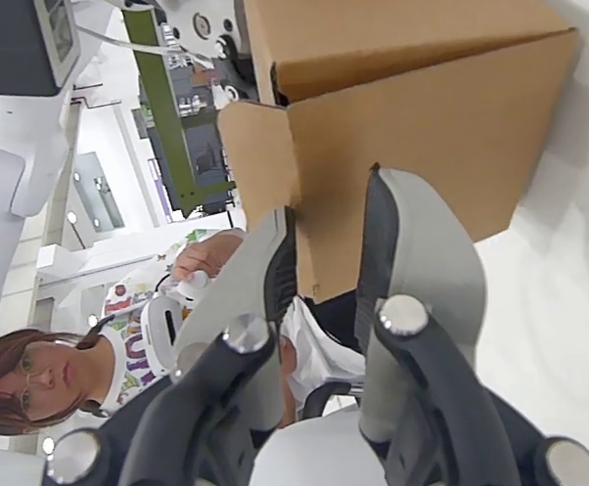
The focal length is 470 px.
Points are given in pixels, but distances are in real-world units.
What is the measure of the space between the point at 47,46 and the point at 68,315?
6626mm

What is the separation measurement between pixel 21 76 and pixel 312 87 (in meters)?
0.112

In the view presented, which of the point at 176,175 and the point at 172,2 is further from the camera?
the point at 176,175

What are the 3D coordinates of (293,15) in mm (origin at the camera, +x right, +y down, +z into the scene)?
(-1, -62, 123)

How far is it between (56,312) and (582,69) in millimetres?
6843

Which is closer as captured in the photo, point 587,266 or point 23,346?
point 587,266

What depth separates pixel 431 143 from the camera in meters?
0.130

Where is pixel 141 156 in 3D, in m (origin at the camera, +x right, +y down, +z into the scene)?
(-2.021, -1.114, 6.150)

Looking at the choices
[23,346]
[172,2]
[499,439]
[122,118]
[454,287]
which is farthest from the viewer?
[122,118]

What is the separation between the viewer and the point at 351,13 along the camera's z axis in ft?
0.400

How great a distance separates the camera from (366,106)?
114 millimetres

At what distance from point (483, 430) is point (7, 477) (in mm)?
488

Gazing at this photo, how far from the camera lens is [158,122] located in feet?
3.421

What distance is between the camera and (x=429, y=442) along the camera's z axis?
74 millimetres

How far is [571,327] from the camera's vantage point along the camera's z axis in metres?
0.165

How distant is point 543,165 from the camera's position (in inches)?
6.04

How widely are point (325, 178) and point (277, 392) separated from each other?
0.057 meters

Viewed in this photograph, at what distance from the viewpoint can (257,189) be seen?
146 millimetres

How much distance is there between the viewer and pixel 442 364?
3.01 inches

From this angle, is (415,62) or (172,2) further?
(172,2)

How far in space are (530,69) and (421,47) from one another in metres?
0.037

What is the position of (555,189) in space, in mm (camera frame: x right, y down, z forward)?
(89, -18, 151)

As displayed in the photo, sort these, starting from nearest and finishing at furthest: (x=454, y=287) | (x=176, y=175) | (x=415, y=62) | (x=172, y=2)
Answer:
(x=454, y=287) < (x=415, y=62) < (x=172, y=2) < (x=176, y=175)
